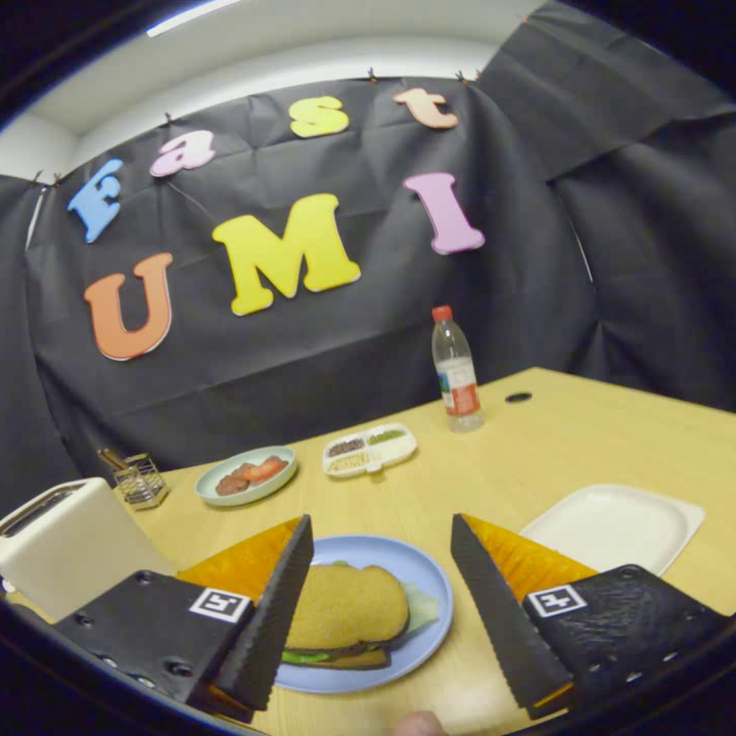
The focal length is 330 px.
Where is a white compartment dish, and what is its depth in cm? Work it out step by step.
Pixel: (374, 453)
Edge pixels: (322, 464), (414, 437)
Span in pixels = sqrt((414 - 322)**2 + (464 - 437)**2) = 96 px
Physical span ~ 16.7 cm
Depth = focal length * physical span / span in pixels = 330 * 16.7 / 96 = 57.4 cm
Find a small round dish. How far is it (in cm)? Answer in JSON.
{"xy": [205, 487], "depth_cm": 51.6}
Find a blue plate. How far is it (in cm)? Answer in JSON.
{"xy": [365, 550], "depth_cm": 27.2}
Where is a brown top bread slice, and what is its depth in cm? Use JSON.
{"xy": [352, 609], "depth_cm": 17.6}
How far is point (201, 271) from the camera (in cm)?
75.7
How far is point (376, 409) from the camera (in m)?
0.88
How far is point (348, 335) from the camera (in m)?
0.85
